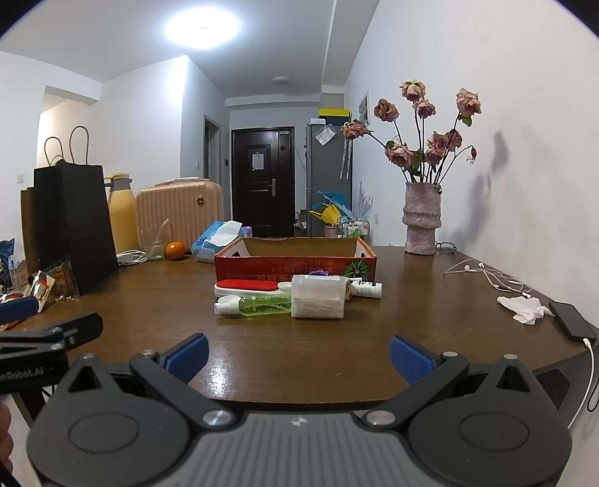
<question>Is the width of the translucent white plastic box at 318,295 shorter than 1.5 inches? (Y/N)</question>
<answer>N</answer>
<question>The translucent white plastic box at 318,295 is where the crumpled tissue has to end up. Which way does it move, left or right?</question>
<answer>left</answer>
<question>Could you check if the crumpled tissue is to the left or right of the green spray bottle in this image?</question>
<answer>right</answer>
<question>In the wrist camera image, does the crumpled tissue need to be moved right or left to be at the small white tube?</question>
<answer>left</answer>
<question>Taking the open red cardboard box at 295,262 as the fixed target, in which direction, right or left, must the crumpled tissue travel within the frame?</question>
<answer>left</answer>
